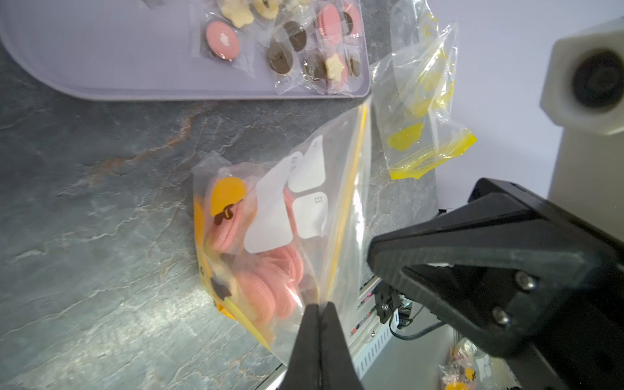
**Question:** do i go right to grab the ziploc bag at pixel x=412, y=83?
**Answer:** yep

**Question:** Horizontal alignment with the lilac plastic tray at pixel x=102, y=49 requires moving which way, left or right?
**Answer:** Confirmed: left.

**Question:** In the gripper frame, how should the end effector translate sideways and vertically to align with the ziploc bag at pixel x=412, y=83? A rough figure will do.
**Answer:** Move 16cm right and 7cm up.

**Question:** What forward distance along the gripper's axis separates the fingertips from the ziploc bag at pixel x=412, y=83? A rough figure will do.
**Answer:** Looks like 33cm.

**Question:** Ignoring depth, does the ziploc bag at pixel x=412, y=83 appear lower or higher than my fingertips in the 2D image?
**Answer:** The ziploc bag at pixel x=412, y=83 is higher in the 2D image.

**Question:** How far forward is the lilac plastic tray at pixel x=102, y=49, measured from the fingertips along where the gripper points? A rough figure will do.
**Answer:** About 12cm along the axis.

